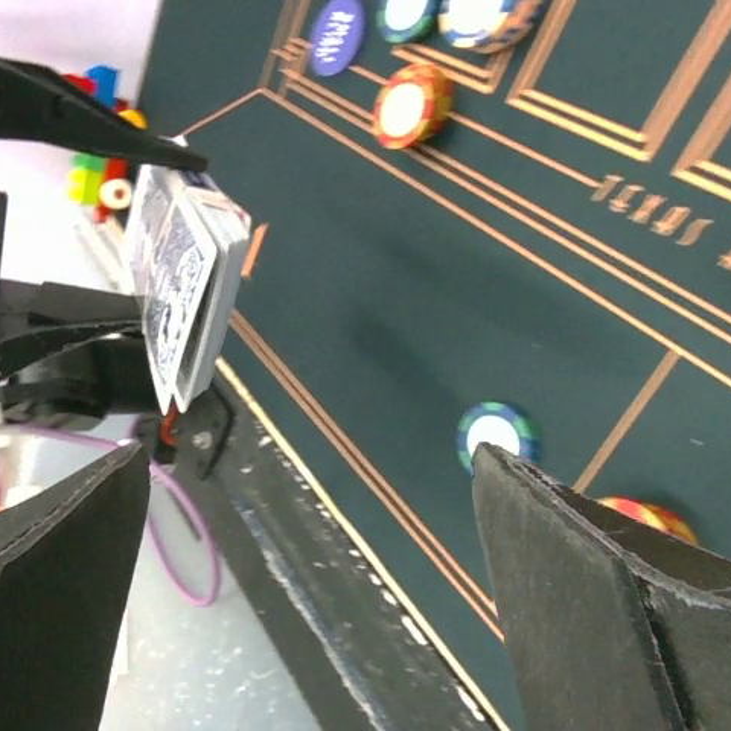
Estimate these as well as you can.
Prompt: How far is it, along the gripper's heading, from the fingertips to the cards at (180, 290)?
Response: 9.7 cm more.

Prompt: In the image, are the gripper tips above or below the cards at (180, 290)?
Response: The gripper tips appear below the cards at (180, 290) in the image.

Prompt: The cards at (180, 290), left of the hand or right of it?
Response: Looks like left.

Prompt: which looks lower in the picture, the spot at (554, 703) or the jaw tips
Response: The spot at (554, 703) is lower in the picture.

